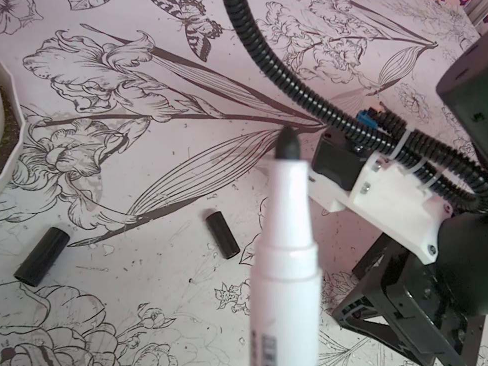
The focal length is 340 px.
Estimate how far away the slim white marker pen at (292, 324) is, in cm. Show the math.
Actual span: about 1.2 cm
Edge pixels: (250, 323), (318, 326)
Span in the image = sqrt((318 - 250)^2 + (326 - 323)^2) = 68 px
Depth = focal length * actual span / span in the image = 340 * 1.2 / 68 = 6.0 cm
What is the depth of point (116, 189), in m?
0.252
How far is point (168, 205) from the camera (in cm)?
26.3
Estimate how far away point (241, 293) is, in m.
0.258
